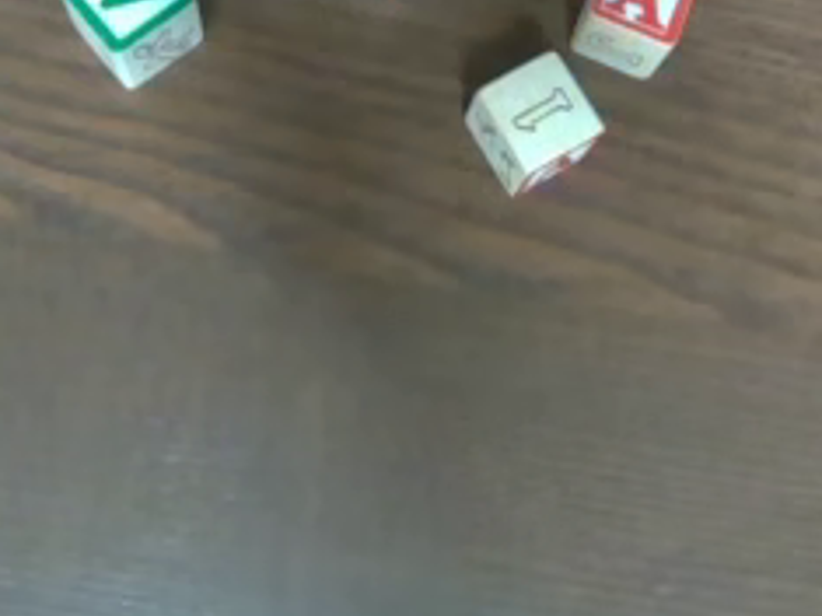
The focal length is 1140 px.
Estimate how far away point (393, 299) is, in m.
0.35
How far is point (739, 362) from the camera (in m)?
0.36
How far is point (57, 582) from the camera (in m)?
0.32
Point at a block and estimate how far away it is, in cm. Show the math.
Position in the image: (533, 117)
Opposite edges: (483, 152), (582, 93)
Size in pixels = √((582 - 483)² + (152 - 93)²) = 115 px
True size ≈ 3.6 cm
Depth = focal length · true size / size in pixels = 1140 · 3.6 / 115 = 35.7 cm
